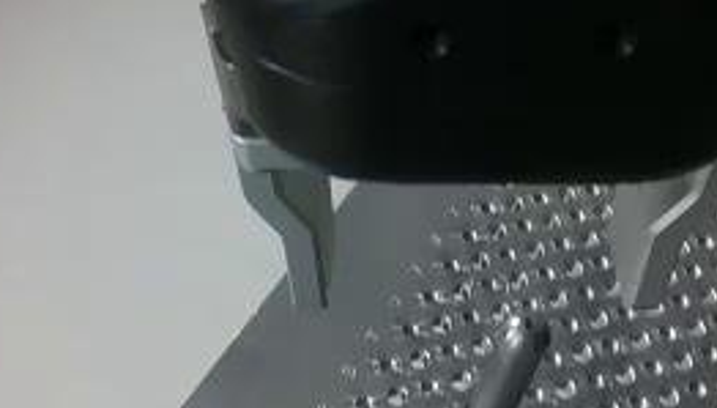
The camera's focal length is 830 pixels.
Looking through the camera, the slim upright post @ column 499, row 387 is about 20.2 cm away.
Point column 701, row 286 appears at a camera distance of 38.2 cm.
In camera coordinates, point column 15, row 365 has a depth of 34.6 cm.
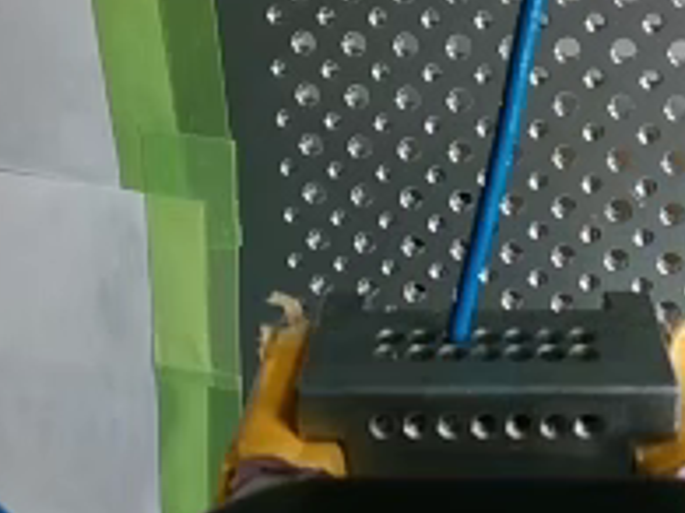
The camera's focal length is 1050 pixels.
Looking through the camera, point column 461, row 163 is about 40.0 cm away.
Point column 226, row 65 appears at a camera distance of 41.5 cm.
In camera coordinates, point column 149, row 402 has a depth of 49.4 cm.
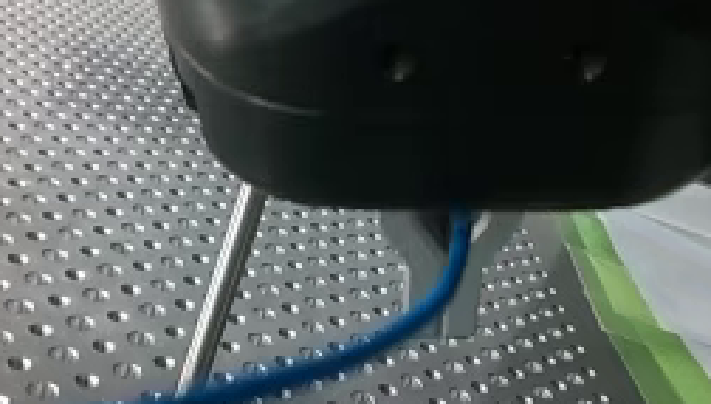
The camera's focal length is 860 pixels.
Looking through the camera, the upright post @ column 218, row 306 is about 23.9 cm away.
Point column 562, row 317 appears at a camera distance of 42.7 cm.
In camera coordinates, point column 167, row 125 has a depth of 49.1 cm.
